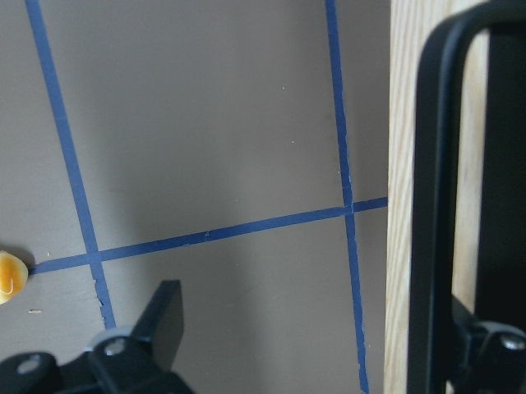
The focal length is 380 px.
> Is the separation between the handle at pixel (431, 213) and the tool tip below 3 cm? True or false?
False
